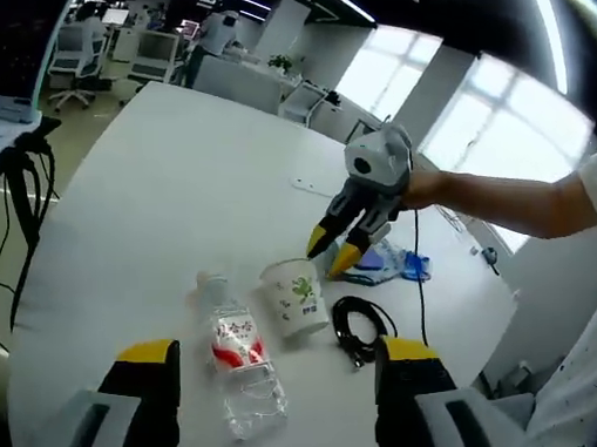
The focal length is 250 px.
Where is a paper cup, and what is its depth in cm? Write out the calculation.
Pixel: (290, 282)
Opposite edges: (285, 260), (304, 333)
Span in pixels = sqrt((304 - 285)**2 + (333 - 260)**2) = 75 px
True span ~ 8.4 cm
Distance from the camera = focal length * true span / span in pixels = 250 * 8.4 / 75 = 28.0 cm
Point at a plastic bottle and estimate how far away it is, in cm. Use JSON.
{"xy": [245, 376], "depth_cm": 17.7}
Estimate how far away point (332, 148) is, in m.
1.051
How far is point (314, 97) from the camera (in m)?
2.416
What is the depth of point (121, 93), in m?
2.363
